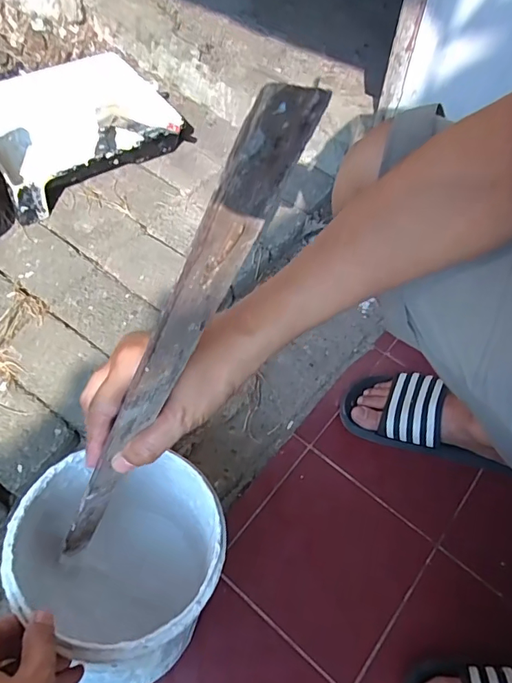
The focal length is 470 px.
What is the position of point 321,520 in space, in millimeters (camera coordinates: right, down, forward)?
(87, 239, 626)

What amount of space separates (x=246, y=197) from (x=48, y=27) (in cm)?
139.1

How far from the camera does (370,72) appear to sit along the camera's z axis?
40.15 inches

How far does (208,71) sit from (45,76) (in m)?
0.349

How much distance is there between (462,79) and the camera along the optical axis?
658mm

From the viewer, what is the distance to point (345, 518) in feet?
2.059

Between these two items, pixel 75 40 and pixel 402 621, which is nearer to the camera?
pixel 402 621

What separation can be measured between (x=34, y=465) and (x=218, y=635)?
1.034 feet

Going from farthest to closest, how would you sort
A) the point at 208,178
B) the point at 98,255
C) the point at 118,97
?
1. the point at 118,97
2. the point at 208,178
3. the point at 98,255

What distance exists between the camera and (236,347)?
315 millimetres

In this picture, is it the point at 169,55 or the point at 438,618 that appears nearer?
the point at 438,618

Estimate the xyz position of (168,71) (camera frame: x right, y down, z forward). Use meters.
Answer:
(-0.204, -0.627, 1.090)

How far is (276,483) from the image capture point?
0.644 meters

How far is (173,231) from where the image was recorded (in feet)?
2.815

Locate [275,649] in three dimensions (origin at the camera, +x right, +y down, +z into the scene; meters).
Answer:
(0.023, 0.355, 0.542)

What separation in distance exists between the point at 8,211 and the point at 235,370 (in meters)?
0.719

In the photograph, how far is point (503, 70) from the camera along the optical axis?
62.0cm

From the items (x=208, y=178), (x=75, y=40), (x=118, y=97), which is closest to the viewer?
(x=208, y=178)

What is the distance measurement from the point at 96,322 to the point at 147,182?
33.8 centimetres

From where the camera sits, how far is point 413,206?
1.011 feet

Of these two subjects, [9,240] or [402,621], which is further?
[9,240]

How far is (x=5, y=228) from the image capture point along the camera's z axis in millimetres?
841

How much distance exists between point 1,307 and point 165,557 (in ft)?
1.551
